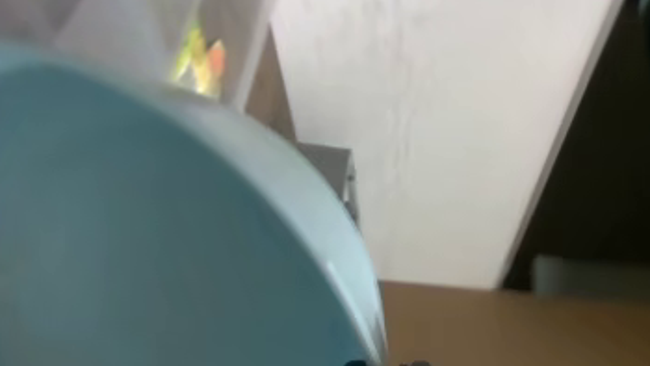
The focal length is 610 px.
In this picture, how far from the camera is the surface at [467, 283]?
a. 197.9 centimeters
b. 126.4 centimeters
b

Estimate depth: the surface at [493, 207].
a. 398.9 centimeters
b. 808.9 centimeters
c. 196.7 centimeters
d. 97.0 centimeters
d

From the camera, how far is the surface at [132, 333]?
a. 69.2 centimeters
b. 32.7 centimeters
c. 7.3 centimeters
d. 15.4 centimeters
d

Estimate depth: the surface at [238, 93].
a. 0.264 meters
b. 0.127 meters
a

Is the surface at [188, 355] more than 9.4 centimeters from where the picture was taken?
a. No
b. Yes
b

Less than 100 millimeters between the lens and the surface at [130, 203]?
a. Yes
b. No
b

